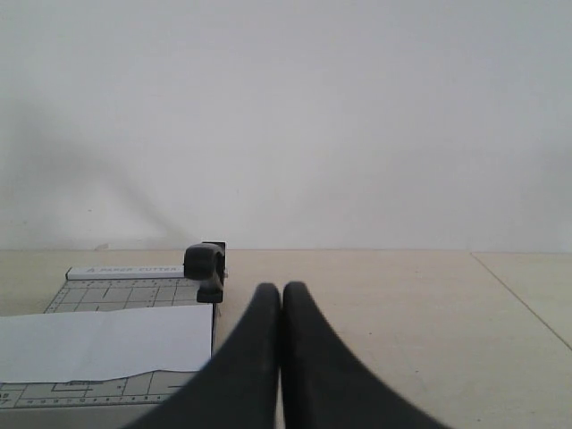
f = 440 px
Depth of pixel 255,191 from the viewer? (in centimetres) Tell me briefly.
It's roughly 67.7 cm from the lens.
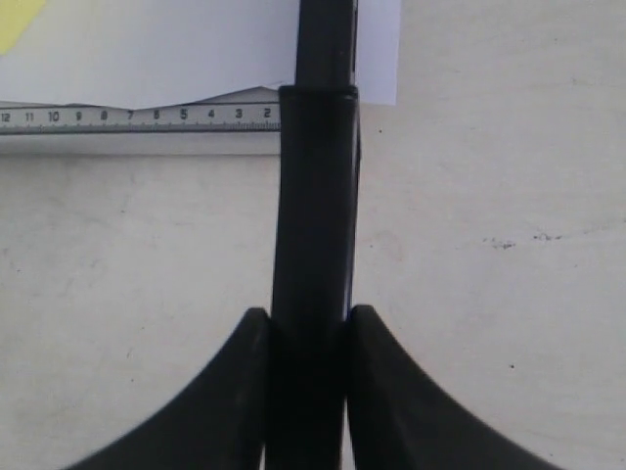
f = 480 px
Depth of pixel 432,172 from the viewer? (in centimetres) Tell me briefly.
It's roughly 19.3 cm from the lens.
